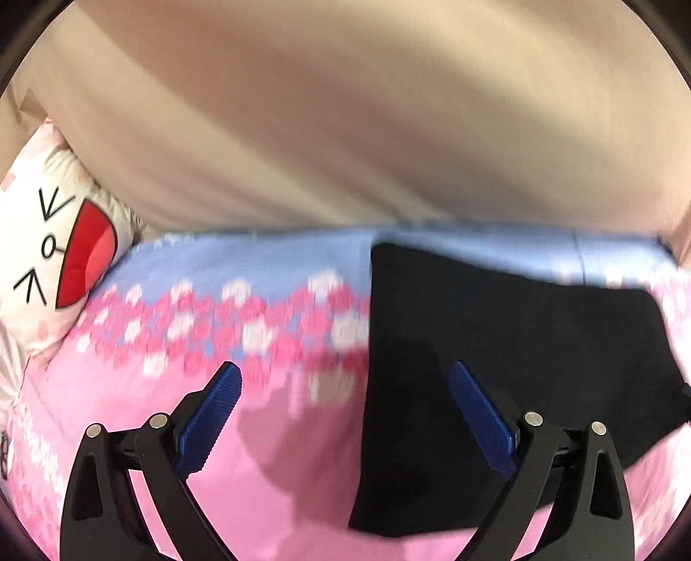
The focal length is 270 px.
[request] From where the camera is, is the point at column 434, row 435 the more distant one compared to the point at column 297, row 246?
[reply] no
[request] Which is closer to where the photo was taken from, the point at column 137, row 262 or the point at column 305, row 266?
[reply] point at column 305, row 266
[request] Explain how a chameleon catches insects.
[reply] A chameleon catches insects by shooting out its long, sticky tongue.
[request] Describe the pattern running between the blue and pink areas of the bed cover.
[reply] pink and white flowers
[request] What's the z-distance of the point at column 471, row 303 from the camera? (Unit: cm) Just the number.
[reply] 17.3
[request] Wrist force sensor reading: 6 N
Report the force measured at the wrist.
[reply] 6 N
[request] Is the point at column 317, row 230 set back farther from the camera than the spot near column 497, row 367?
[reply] yes
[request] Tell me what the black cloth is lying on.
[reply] the pink and blue bedding
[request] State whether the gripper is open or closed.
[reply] open
